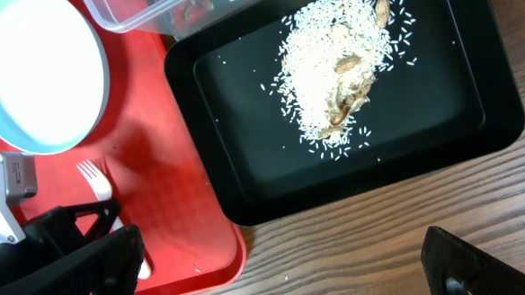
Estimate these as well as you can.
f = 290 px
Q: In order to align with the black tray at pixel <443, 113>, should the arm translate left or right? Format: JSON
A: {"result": "right"}
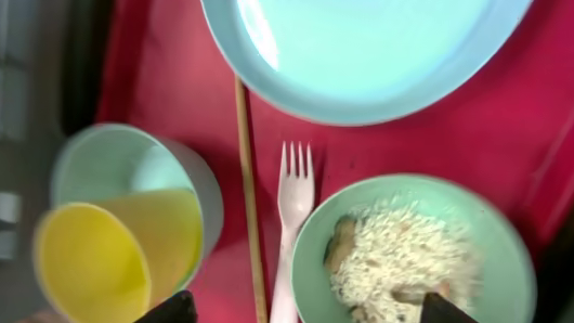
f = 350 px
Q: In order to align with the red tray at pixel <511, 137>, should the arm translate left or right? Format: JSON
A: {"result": "right"}
